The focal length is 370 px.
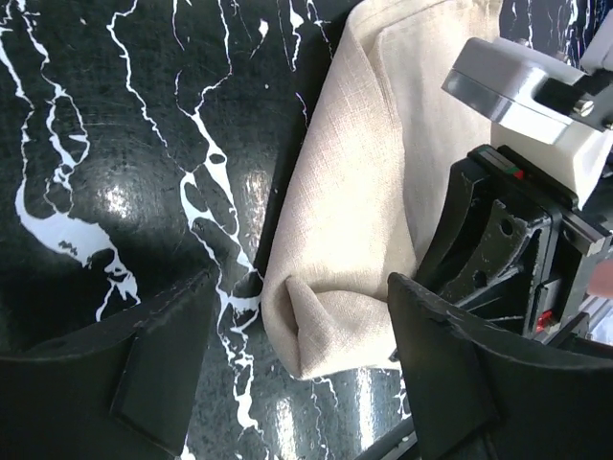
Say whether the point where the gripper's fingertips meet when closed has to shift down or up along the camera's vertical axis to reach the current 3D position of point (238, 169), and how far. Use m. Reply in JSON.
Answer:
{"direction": "up", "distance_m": 0.049}

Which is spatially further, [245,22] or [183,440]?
[245,22]

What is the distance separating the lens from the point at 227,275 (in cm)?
17.3

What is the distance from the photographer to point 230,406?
0.591 feet

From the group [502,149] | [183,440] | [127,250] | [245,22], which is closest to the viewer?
[183,440]

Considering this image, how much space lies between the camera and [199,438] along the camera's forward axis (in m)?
0.171

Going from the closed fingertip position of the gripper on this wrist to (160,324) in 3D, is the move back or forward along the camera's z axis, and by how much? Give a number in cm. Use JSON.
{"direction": "back", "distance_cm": 5.6}

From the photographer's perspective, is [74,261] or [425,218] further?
[425,218]

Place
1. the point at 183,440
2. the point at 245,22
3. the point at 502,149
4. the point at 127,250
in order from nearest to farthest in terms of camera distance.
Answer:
the point at 183,440
the point at 127,250
the point at 245,22
the point at 502,149

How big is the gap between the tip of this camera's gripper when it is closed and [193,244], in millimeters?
51

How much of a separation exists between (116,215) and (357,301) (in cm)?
12.0

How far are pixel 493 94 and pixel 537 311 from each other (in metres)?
0.121

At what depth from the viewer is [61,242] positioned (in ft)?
0.425

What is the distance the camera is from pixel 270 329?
0.170 meters

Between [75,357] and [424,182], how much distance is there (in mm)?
243

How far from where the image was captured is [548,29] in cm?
38.3

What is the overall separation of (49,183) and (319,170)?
4.23 inches

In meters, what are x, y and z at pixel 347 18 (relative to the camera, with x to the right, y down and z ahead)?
(0.021, -0.117, 0.202)

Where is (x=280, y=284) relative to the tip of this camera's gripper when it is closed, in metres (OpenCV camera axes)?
(-0.011, 0.004, 0.027)

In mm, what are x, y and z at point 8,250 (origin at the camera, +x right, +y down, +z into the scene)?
(-98, 6, 120)

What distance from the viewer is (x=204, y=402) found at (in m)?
0.171

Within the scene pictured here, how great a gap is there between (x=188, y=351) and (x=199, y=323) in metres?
0.014

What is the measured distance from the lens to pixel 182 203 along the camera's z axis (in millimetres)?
156

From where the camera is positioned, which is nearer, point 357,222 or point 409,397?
point 409,397

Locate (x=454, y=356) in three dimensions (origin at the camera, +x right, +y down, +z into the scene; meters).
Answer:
(0.035, 0.030, 0.090)

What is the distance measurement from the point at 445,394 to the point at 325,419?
0.150 m

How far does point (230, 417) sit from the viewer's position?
18.1 cm
